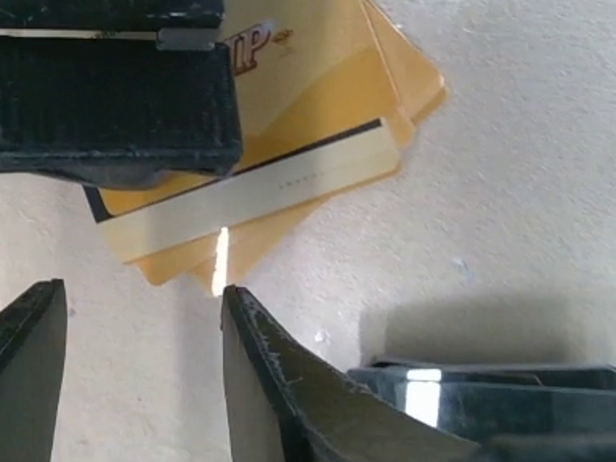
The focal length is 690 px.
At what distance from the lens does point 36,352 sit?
0.355 feet

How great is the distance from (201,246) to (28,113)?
0.092m

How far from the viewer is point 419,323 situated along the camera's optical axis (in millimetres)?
204

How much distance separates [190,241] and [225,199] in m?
0.016

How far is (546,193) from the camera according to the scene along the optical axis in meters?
0.189

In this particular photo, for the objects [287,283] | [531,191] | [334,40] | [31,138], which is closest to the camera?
[31,138]

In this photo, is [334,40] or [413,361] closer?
[334,40]

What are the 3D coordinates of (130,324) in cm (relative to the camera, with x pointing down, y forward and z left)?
(3.1, 22.6, 5.9)

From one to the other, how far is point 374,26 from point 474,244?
6.5 centimetres

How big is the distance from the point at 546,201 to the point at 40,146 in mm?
134

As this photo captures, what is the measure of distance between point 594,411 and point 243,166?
9.9cm

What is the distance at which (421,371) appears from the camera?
0.184 metres

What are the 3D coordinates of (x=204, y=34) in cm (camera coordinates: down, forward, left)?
(-3.0, 10.4, 1.6)

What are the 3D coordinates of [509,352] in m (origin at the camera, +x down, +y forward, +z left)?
(0.032, 0.201, -0.052)

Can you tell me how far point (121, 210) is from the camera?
0.624 ft

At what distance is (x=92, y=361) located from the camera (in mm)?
233

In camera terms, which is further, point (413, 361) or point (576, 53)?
point (413, 361)

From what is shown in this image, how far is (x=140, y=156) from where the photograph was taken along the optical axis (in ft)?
0.353

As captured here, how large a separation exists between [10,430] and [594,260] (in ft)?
0.495

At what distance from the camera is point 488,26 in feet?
0.594

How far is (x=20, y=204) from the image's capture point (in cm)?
22.5

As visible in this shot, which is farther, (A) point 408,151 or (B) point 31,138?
(A) point 408,151

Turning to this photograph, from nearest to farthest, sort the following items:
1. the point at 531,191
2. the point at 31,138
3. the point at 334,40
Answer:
the point at 31,138 < the point at 334,40 < the point at 531,191
